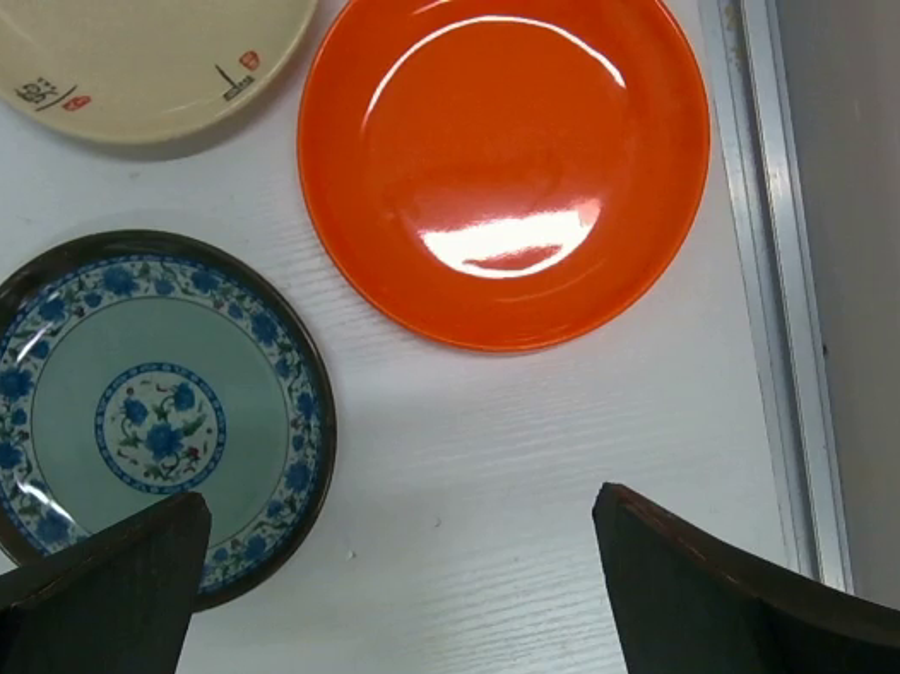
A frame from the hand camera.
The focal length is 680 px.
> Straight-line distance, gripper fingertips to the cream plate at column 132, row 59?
22 cm.
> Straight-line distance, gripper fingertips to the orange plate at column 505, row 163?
17 cm.
